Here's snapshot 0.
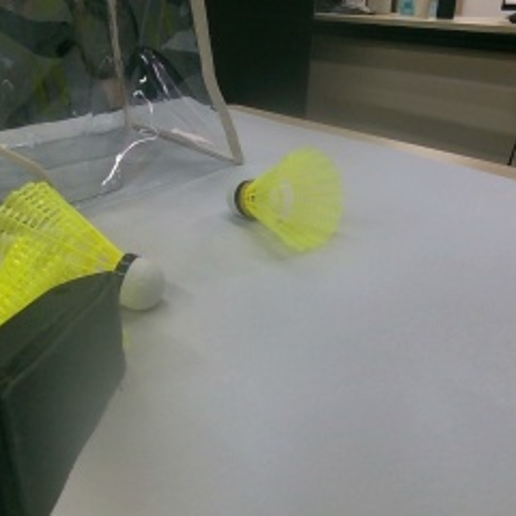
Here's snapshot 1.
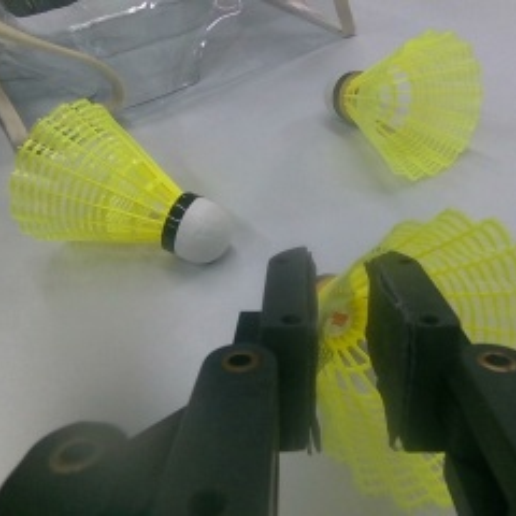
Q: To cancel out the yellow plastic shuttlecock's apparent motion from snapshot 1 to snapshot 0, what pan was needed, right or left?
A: Left.
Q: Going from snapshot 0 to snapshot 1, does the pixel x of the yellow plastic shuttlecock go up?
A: Yes.
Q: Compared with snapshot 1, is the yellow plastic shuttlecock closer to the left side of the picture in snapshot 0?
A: Yes.
